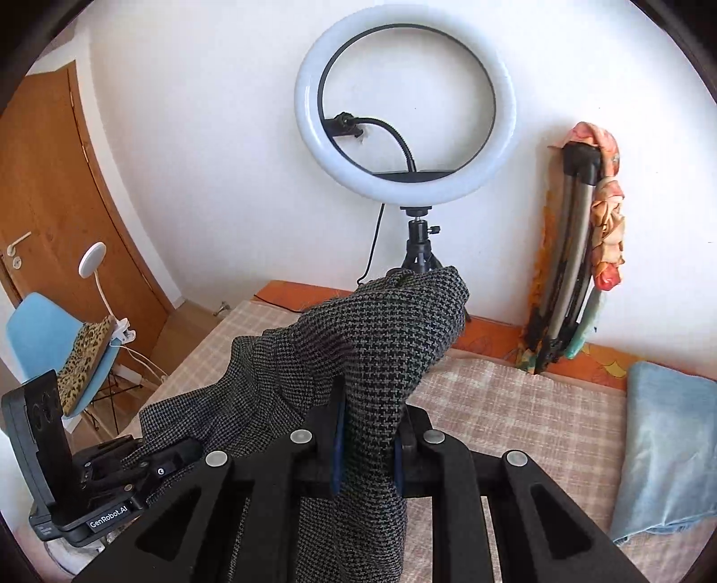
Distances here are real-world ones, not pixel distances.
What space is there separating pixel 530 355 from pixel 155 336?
1802mm

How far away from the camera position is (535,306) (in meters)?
0.337

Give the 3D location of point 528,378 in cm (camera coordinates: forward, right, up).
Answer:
(32.3, 22.9, -9.3)

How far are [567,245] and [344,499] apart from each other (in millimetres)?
315

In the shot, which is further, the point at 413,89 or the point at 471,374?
the point at 471,374

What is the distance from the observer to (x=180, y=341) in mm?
1263

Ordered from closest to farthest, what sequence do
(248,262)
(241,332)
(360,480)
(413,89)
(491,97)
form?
(360,480) → (491,97) → (413,89) → (241,332) → (248,262)

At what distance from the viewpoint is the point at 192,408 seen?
0.171m

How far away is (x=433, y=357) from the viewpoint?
10.0 cm

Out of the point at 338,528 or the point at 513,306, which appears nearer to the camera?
the point at 338,528

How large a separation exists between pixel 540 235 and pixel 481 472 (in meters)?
0.334

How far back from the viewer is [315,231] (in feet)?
1.709

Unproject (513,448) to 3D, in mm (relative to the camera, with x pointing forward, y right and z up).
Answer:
(268, 184, -166)

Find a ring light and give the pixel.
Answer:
[406, 112]

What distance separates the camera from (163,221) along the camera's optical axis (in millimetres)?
958

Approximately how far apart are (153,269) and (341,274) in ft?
4.909

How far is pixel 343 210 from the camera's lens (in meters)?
0.447

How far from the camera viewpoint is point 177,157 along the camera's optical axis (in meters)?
0.589
